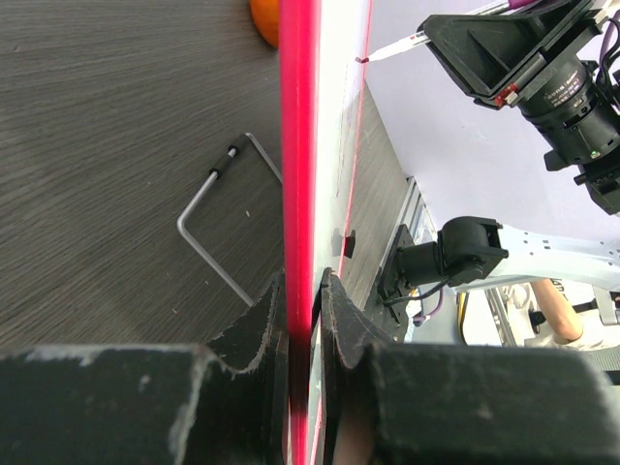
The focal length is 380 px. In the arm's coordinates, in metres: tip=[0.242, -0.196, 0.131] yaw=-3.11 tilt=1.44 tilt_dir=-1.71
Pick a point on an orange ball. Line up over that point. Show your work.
Orange ball: pixel (262, 21)
Going straight down, the gripper lands at: (129, 326)
Error right in the picture ≈ 0.065 m
Error up in the picture ≈ 0.338 m
Picture right, in the arm's axes = (cos(yaw), sin(yaw)) = (cos(-3.11), sin(-3.11)) = (-1.000, -0.032)
Picture up, in the arm's axes = (-sin(yaw), cos(yaw)) = (0.032, -1.000)
Move = error right · picture right + error up · picture up = 0.065 · (-1.000, -0.032) + 0.338 · (0.032, -1.000) = (-0.054, -0.340) m
New position = tip + move = (0.242, -0.196) + (-0.054, -0.340) = (0.188, -0.536) m
Length of the move = √((-0.054)² + (-0.340)²) = 0.344 m
Lined up before the move (within 0.02 m)? 0.344 ≥ 0.02, so no
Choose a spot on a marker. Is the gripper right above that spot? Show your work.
Marker: pixel (418, 39)
Going straight down, the gripper lands at: (129, 326)
Error right in the picture ≈ 0.109 m
Error up in the picture ≈ 0.239 m
Picture right, in the arm's axes = (cos(yaw), sin(yaw)) = (cos(-3.11), sin(-3.11)) = (-1.000, -0.032)
Picture up, in the arm's axes = (-sin(yaw), cos(yaw)) = (0.032, -1.000)
Move = error right · picture right + error up · picture up = 0.109 · (-1.000, -0.032) + 0.239 · (0.032, -1.000) = (-0.101, -0.242) m
New position = tip + move = (0.242, -0.196) + (-0.101, -0.242) = (0.141, -0.438) m
Length of the move = √((-0.101)² + (-0.242)²) = 0.262 m
Lined up (within 0.02 m)? 0.262 ≥ 0.02, so no
